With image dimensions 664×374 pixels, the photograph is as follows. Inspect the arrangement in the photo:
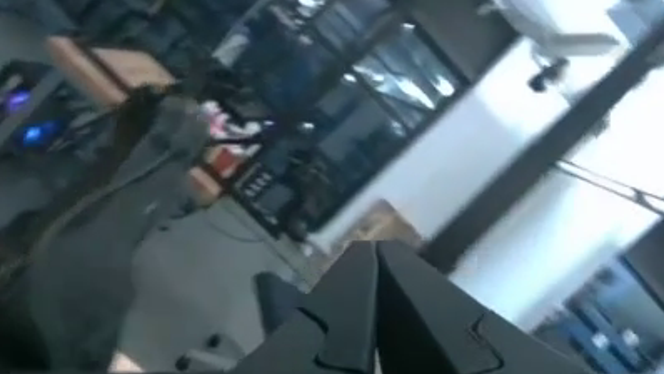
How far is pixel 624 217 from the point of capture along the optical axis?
13.729 ft

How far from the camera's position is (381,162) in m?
4.74

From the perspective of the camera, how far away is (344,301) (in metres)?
0.08

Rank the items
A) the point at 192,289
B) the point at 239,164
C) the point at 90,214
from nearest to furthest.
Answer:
the point at 90,214, the point at 239,164, the point at 192,289

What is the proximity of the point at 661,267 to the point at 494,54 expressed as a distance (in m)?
2.24

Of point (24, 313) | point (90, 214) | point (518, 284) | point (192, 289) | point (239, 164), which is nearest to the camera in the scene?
point (24, 313)

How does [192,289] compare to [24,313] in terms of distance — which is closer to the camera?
[24,313]

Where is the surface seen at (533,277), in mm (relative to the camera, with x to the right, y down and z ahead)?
(1587, 716, 4278)

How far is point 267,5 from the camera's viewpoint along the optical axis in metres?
4.27

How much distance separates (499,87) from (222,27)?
242.1 centimetres

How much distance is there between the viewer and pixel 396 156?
187.14 inches

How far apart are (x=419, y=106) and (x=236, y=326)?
8.559 feet

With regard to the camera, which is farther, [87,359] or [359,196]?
[359,196]

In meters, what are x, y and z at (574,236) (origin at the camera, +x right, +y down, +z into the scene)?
(1.906, 0.385, 4.240)

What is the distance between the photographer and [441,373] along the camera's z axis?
0.07 meters

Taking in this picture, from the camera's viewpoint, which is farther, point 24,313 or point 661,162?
point 661,162

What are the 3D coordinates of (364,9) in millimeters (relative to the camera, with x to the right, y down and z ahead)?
(269, -1475, 4444)

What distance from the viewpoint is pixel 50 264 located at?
1.003 ft

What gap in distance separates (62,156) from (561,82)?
3916mm

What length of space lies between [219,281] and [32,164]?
1.21 metres

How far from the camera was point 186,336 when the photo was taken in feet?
8.41

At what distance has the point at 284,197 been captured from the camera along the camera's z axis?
83.12 inches

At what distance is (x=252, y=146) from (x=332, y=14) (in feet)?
8.10
